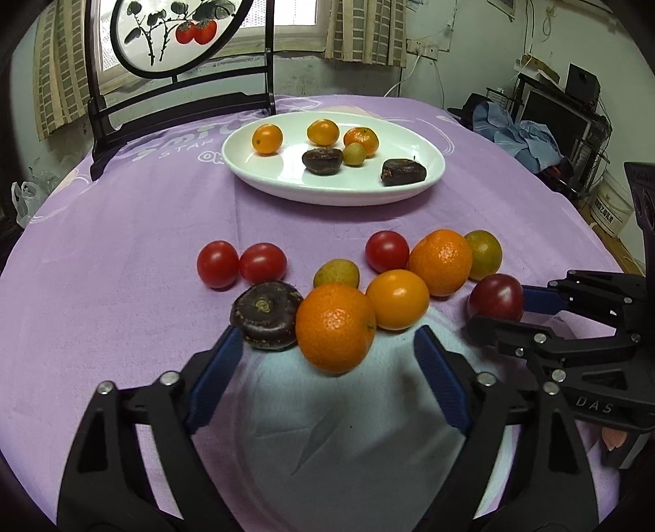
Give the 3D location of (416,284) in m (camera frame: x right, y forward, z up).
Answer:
(0.049, 0.131, -0.014)

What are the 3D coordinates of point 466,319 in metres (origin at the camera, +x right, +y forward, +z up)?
(0.095, 0.149, -0.040)

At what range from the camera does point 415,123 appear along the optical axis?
39.4 cm

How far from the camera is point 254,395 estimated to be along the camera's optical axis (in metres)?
0.112

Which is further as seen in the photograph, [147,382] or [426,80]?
[426,80]

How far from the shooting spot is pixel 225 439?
0.094 m

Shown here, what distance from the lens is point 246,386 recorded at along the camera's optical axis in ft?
0.378

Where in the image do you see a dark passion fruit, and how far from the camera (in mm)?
[266, 315], 126 mm

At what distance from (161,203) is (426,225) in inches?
10.34

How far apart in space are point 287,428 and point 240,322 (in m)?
0.060

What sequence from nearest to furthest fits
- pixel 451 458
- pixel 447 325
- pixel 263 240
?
pixel 451 458
pixel 447 325
pixel 263 240

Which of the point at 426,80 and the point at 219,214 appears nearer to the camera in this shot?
the point at 219,214

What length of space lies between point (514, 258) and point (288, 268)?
0.206m

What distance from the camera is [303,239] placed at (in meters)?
0.192

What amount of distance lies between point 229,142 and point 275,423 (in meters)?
0.277

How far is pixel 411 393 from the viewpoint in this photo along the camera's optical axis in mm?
117

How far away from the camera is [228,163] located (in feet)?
0.677

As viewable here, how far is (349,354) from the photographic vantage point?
0.104 meters

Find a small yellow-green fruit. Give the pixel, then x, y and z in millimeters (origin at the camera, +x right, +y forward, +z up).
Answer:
(336, 274), at (5, 143, -8)

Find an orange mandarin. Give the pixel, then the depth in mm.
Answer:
(335, 327), 104 mm
